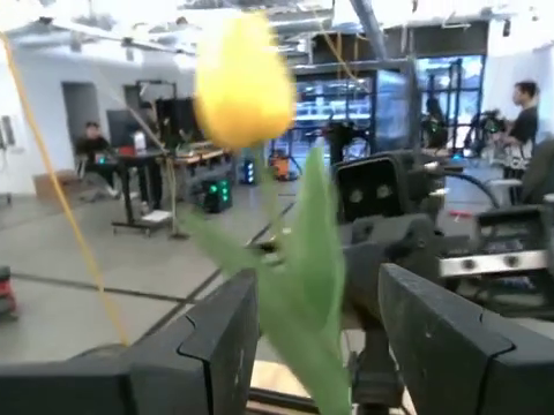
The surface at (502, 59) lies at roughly 4.8 m from the camera.
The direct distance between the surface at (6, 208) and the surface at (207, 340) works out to 6.9 m.
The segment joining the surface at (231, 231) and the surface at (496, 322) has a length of 4.4 m.
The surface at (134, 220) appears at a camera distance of 4.6 m.
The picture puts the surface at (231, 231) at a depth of 4.4 m.
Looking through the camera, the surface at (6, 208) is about 5.7 m away.
